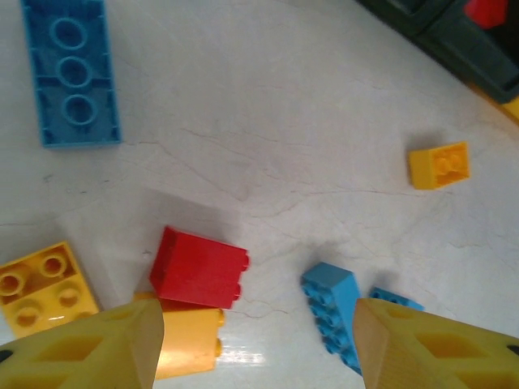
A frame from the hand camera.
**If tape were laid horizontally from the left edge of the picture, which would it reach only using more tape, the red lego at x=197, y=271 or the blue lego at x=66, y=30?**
the red lego

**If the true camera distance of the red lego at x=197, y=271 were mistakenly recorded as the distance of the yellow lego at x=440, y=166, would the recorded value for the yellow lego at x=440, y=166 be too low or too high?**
too low

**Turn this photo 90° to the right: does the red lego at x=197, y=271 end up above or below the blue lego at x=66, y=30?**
below

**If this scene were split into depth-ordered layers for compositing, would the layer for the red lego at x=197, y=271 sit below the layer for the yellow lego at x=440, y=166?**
no

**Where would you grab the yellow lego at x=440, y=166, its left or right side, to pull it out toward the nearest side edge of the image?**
right

